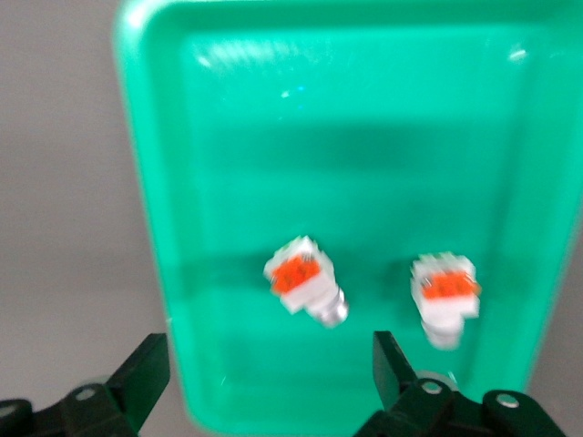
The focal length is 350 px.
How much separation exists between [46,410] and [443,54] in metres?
0.247

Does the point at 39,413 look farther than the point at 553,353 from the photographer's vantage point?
No

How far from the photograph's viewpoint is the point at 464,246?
254 mm

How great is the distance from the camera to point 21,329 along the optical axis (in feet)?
0.986

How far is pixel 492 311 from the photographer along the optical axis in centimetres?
26.9

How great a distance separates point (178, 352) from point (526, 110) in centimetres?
28.9

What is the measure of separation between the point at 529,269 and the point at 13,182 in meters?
0.362

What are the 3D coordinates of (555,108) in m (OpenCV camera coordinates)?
(0.153, -0.067, 0.205)

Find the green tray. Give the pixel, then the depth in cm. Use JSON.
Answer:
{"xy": [364, 90], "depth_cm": 21.6}

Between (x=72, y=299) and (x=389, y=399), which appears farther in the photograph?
(x=72, y=299)

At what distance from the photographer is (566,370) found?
296mm

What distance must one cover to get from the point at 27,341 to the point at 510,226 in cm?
40.1

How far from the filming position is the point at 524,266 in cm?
23.7

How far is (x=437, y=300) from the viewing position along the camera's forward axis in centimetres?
23.8

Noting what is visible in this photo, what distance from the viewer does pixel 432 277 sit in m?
0.237

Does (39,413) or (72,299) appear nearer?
(39,413)

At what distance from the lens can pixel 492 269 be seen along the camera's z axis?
0.851 ft

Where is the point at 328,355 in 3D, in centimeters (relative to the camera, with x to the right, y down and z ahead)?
(2.9, 11.3, 29.8)
